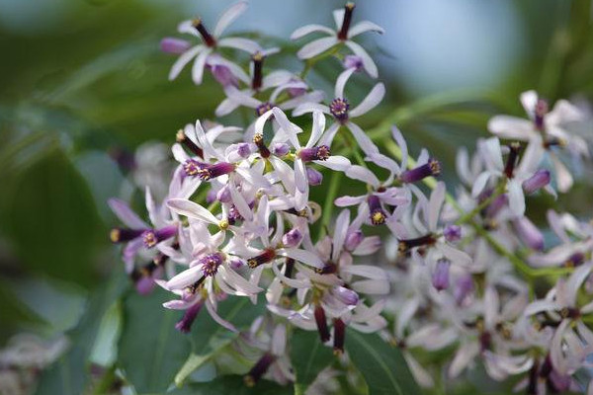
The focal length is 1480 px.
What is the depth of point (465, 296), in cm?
26.8
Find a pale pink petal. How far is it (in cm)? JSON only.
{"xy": [191, 210], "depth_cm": 22.9}
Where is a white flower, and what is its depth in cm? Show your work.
Location: (544, 132)
Edge pixels: (496, 116), (587, 156)
Apparent size = √((587 − 496)² + (156 − 116)²) = 99 px
Actual size ≈ 1.9 cm
Depth = focal length × actual size / apparent size = 1480 × 1.9 / 99 = 28.4 cm
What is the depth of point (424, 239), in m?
0.242
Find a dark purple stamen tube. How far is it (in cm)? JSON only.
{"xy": [421, 172], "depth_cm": 23.6}
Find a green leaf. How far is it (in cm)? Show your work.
Location: (151, 342)
Edge pixels: (147, 295), (154, 391)
Apparent size = √((154 − 147)² + (391 − 295)²) = 96 px
Actual size ≈ 1.7 cm
Depth = focal length × actual size / apparent size = 1480 × 1.7 / 96 = 26.2 cm
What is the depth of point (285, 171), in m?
0.225
